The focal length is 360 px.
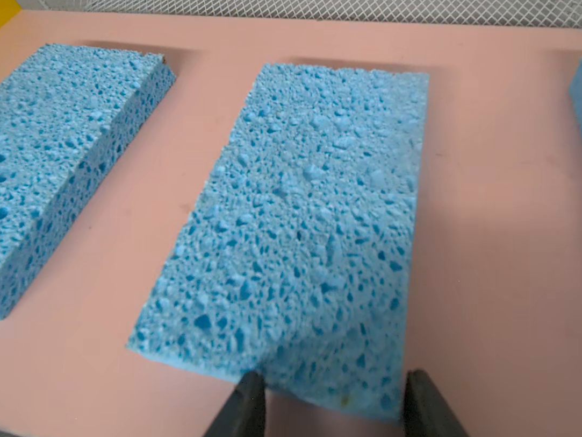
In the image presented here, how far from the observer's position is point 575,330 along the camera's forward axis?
9.9 centimetres

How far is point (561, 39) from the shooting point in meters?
0.156

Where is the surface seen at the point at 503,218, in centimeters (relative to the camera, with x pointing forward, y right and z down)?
(11.9, 7.5, 0.0)

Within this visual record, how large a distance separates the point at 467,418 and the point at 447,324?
0.074ft

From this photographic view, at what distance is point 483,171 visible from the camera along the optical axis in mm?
130

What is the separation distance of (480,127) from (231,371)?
125 mm

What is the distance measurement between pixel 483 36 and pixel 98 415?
0.212m

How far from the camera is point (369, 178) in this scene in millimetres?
119

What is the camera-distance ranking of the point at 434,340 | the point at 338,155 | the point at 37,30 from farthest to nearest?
the point at 37,30 → the point at 338,155 → the point at 434,340

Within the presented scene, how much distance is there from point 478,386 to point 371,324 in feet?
0.112

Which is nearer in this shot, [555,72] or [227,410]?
[227,410]

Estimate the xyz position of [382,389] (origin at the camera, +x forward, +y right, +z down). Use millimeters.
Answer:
(90, 23, 39)

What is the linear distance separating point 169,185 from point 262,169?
0.047 metres

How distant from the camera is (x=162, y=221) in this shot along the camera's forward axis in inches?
5.80

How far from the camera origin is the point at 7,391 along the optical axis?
0.127m

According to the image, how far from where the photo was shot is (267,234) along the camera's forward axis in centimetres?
11.7

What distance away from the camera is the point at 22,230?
0.138 m

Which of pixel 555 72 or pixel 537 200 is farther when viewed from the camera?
pixel 555 72

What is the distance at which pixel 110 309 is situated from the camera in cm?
13.3

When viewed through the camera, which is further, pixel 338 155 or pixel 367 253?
pixel 338 155

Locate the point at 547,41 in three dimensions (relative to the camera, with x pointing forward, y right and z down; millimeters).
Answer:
(157, 127, -82)

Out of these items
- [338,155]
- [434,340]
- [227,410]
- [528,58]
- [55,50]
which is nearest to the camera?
[227,410]

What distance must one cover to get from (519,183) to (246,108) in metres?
0.110
